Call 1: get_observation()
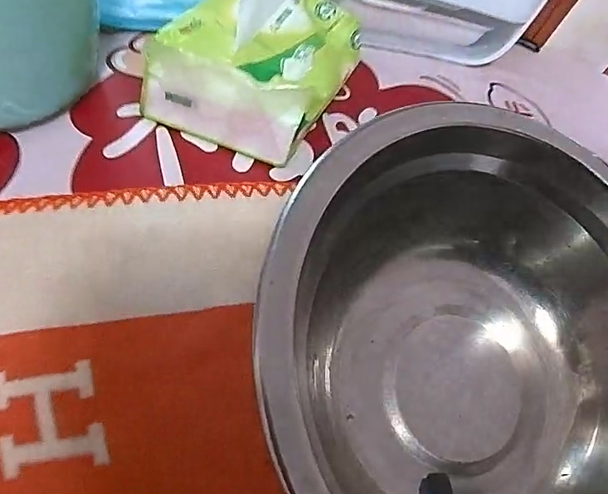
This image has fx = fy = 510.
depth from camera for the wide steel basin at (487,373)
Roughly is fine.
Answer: 0.16 m.
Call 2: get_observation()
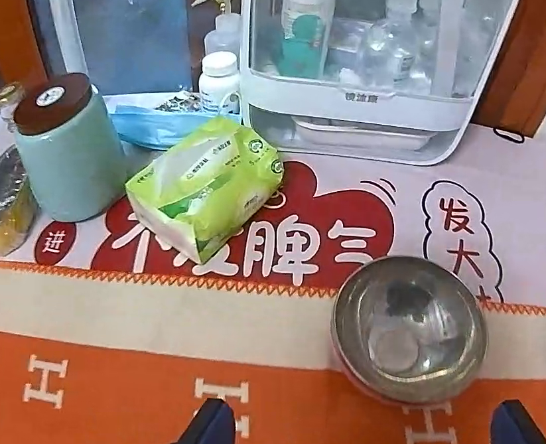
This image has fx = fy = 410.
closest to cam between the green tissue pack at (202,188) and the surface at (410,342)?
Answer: The surface at (410,342).
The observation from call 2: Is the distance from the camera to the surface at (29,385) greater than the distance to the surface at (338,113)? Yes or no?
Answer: No.
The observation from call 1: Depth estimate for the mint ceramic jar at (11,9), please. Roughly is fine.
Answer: 0.21 m.
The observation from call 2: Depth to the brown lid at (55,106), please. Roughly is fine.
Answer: 0.34 m.
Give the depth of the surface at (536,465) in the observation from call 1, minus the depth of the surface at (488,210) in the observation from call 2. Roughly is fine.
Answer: -0.29 m.
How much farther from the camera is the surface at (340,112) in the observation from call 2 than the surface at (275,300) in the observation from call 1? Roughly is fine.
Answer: 0.30 m.
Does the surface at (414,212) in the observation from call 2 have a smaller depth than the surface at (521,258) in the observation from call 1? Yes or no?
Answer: No.
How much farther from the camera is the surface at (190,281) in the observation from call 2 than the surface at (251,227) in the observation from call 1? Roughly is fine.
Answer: 0.11 m.
